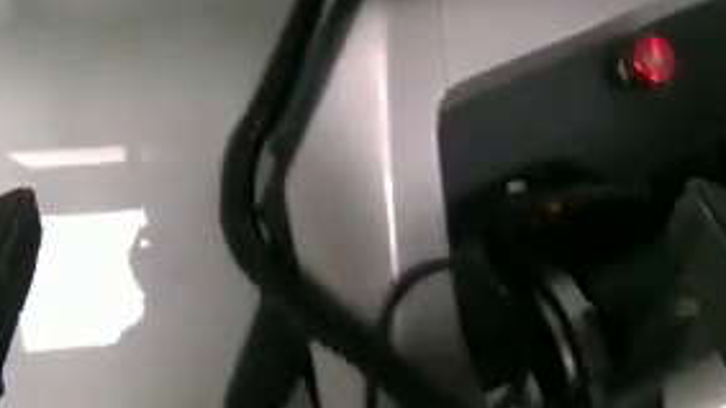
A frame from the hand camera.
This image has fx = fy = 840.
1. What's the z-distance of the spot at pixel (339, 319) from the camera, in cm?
43.5 cm.
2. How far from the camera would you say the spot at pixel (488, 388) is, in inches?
19.0 in.
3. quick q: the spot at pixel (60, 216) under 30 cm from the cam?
Nope.
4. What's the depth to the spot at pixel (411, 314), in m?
0.443 m.
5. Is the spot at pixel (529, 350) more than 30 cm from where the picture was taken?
Yep.
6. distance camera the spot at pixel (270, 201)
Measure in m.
0.466 m.
